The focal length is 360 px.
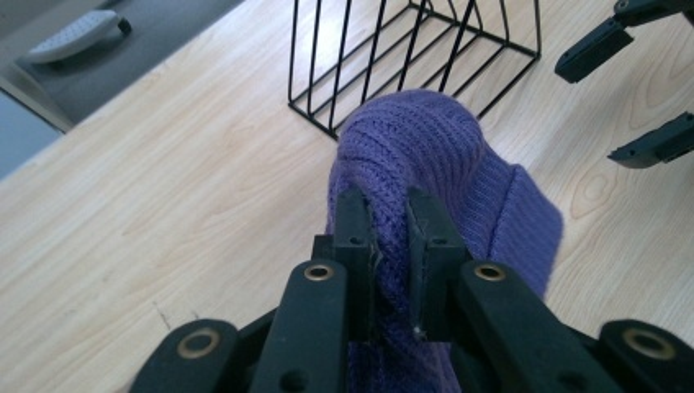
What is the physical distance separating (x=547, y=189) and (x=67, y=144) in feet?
1.595

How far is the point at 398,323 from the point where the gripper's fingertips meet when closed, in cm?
3.4

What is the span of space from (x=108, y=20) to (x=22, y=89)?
54.6cm

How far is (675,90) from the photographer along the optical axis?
0.289m

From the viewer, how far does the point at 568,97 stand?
0.305 m

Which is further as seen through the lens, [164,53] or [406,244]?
[164,53]

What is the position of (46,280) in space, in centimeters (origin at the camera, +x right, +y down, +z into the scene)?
(-26.5, 7.5, 31.1)

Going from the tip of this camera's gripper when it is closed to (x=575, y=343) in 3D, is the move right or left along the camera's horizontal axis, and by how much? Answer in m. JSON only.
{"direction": "right", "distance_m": 0.023}

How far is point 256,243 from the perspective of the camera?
11.47 inches

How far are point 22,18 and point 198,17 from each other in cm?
65.8

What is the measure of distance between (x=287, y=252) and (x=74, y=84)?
1678mm

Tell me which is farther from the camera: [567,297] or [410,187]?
[567,297]

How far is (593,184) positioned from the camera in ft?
0.865

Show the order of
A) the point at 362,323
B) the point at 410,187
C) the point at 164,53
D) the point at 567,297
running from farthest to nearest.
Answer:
1. the point at 164,53
2. the point at 567,297
3. the point at 410,187
4. the point at 362,323

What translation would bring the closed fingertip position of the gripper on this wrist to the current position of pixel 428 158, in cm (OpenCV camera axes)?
(1.8, -2.0, 1.2)

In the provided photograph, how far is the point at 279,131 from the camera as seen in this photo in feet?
1.137

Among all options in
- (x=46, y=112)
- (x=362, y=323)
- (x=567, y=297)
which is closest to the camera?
(x=362, y=323)

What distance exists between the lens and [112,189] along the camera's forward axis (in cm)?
35.0

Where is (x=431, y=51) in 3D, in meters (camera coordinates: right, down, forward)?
(0.088, -0.148, 0.361)

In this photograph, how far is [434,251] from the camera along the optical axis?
76 millimetres

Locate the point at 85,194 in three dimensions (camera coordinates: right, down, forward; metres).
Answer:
(-0.261, -0.002, 0.353)

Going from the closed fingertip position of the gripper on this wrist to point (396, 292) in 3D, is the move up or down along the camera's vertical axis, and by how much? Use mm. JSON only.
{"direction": "down", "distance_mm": 18}

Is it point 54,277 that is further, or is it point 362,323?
point 54,277

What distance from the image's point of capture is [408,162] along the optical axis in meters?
0.118

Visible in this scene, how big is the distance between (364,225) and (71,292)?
331 mm

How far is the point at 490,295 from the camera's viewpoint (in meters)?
0.064

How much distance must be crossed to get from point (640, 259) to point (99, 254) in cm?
42.4
